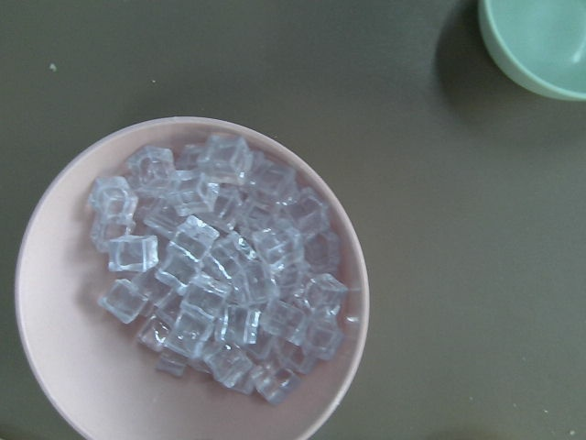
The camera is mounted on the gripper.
<question>What is the depth value of the surface at 5,353, in mm?</question>
<answer>I'd estimate 347 mm.</answer>
<question>Guess how far the surface at 498,239 is from the lens. Measure in mm.</question>
<answer>319 mm from the camera.</answer>
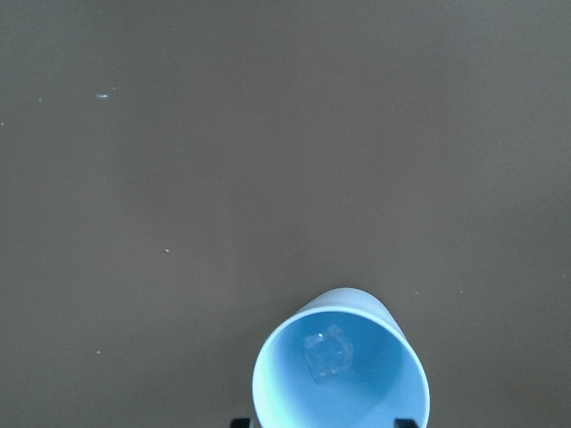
<question>What is the depth value of the surface at 258,274, in mm?</question>
<answer>I'd estimate 269 mm.</answer>
<question>Guess how far the surface at 10,241 is from the lens. Measure in mm.</question>
<answer>309 mm from the camera.</answer>
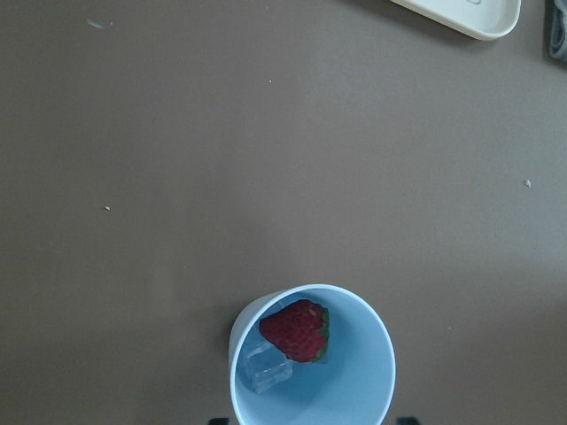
<question>What is the depth value of the surface at 7,152, in mm?</question>
<answer>I'd estimate 237 mm.</answer>
<question>Guess how far the surface at 519,144 is from the lens. Measure in mm.</question>
<answer>332 mm from the camera.</answer>
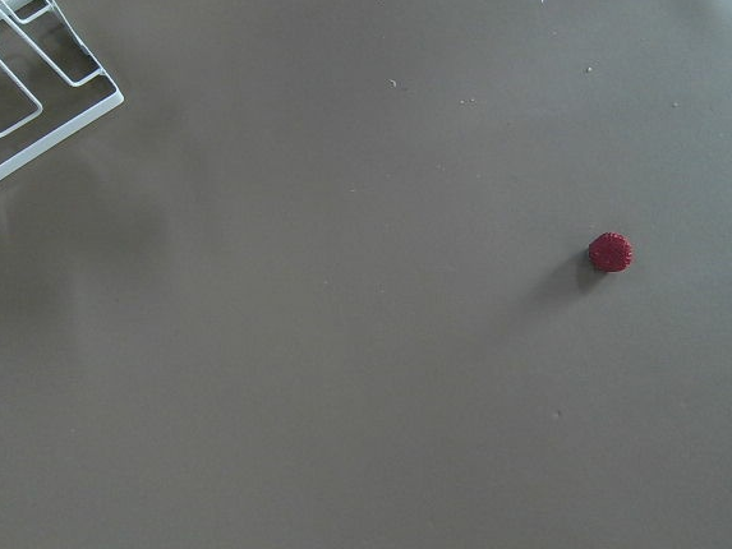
<question>What is the depth value of the surface at 394,73, in mm?</question>
<answer>I'd estimate 514 mm.</answer>
<question>Guess how far the surface at 187,439 is from the lens. Measure in mm.</question>
<answer>425 mm from the camera.</answer>
